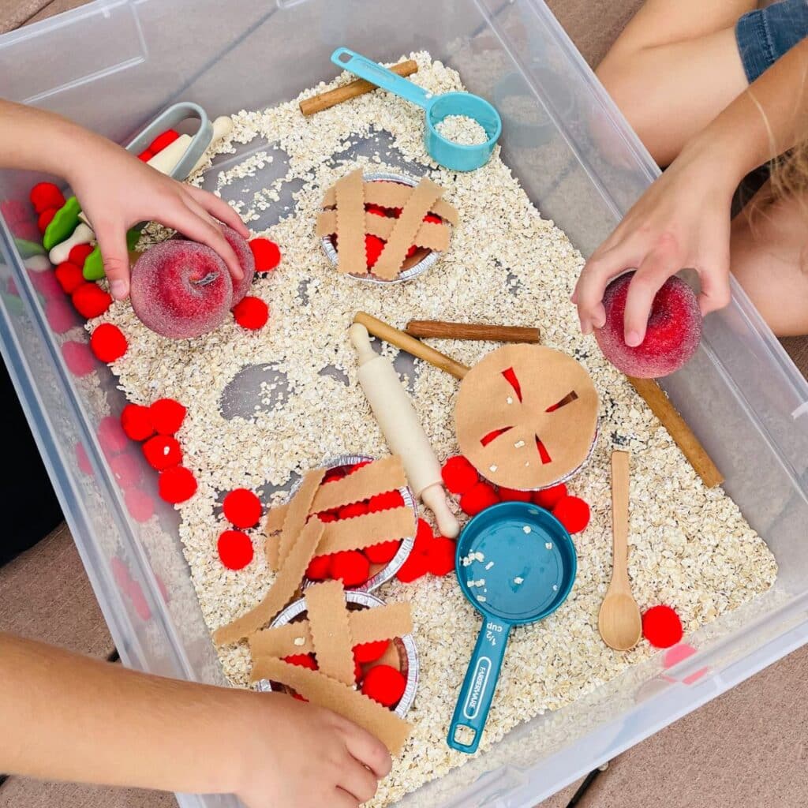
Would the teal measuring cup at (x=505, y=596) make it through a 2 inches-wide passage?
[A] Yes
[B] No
B
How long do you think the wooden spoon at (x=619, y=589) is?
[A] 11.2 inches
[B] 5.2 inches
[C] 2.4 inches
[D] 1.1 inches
B
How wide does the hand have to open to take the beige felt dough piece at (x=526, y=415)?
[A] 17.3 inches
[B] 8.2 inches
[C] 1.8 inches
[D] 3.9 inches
D
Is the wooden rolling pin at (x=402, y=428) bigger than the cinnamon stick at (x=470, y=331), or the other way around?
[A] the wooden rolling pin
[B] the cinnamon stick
A
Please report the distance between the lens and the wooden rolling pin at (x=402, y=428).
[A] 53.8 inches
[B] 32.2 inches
B
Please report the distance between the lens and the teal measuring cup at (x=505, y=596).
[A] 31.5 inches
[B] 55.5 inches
A
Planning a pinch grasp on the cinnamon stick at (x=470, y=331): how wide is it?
0.4 inches
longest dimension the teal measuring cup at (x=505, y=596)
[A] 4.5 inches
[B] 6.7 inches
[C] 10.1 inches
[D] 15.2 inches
B
